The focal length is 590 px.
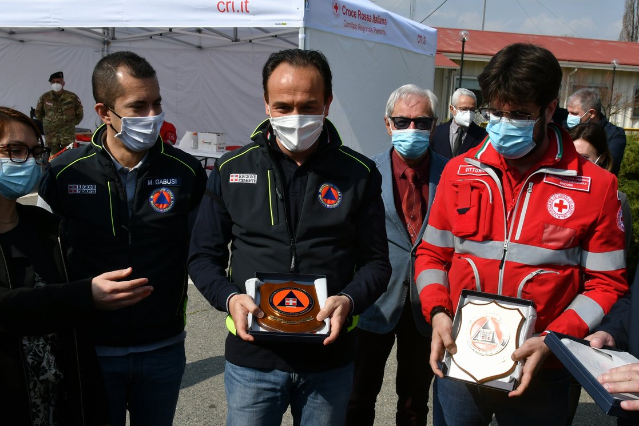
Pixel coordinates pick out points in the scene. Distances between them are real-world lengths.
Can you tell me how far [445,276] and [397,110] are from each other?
1.33 m

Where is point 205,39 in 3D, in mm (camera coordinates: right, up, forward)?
(-2559, 3887, 13334)

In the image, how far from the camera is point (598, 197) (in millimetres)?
2047

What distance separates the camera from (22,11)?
8.60m

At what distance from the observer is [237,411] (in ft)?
6.98

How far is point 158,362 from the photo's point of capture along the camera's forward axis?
93.1 inches

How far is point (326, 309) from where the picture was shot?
1956 mm

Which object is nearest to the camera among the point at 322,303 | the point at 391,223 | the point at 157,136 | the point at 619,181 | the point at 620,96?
the point at 322,303

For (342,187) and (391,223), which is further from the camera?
(391,223)

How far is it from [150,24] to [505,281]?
7066mm

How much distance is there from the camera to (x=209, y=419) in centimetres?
380

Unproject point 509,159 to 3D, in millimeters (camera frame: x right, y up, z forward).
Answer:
(709, 200, 2173)

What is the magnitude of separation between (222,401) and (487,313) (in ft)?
8.39

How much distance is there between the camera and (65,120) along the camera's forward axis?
11669 mm

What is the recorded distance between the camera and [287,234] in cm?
212

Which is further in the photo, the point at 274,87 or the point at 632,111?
the point at 632,111

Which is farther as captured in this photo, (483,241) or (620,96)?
(620,96)

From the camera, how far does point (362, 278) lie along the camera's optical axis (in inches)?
85.4

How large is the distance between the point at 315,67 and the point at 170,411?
1489 mm

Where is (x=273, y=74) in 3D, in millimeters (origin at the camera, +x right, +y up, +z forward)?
(-169, 517, 2204)

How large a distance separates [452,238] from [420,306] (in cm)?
59

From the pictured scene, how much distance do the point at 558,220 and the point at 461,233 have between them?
13.5 inches

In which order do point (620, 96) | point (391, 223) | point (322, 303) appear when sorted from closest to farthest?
point (322, 303) < point (391, 223) < point (620, 96)
